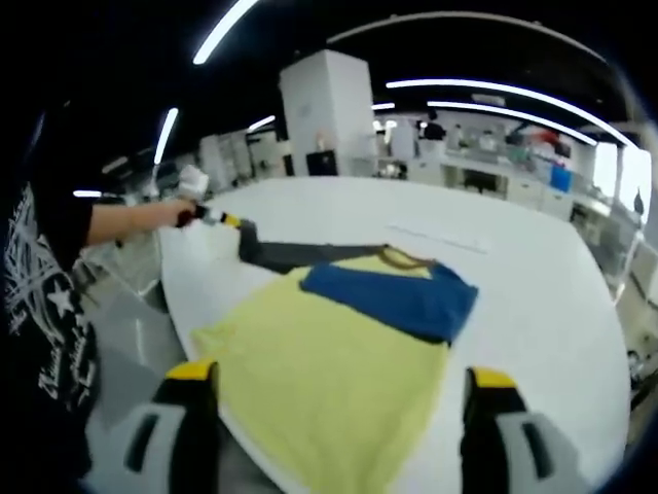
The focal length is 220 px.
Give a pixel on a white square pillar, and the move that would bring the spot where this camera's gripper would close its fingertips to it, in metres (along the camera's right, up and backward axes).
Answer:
(327,108), offset (-0.152, 2.179, -2.188)

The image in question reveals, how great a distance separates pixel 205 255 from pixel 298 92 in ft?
10.104

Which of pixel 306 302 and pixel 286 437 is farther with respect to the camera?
pixel 306 302

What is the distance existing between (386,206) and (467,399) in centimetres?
75.4

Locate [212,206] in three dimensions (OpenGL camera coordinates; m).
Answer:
(-0.868, 0.423, -1.270)

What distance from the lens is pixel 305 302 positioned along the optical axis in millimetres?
373

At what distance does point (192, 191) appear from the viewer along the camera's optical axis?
37.3 centimetres

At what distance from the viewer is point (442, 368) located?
0.741 ft

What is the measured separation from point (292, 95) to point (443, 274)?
11.228 ft

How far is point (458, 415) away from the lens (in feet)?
0.571

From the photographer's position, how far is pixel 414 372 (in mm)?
234

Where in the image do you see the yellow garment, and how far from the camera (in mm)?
(329, 381), 242 mm

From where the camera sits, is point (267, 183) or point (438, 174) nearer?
point (267, 183)

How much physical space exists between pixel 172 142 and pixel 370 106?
494.9 centimetres

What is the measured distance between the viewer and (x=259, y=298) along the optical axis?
391 millimetres

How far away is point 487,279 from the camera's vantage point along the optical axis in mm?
359

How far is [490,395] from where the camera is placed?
0.063m

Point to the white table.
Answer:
(534, 297)

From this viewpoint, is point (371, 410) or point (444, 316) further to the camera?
point (444, 316)

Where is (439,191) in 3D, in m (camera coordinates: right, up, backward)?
(0.482, 0.358, -0.901)
